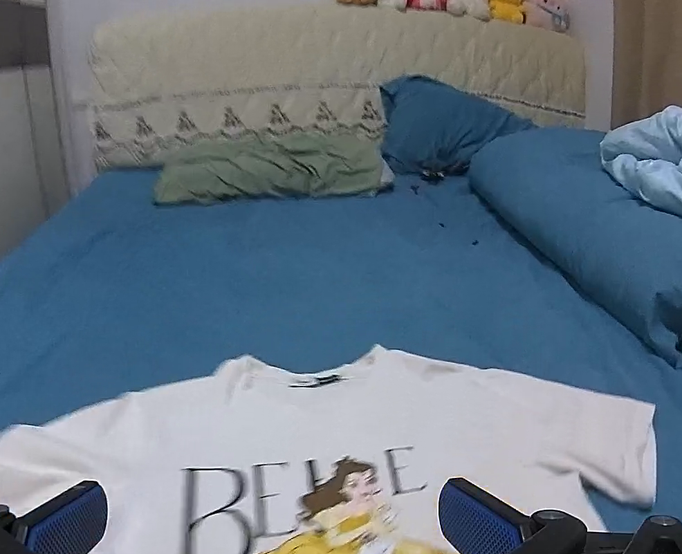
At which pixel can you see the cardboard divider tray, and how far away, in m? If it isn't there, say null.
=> null
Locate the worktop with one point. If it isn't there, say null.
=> null
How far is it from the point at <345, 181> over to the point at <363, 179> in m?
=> Approx. 0.05 m.
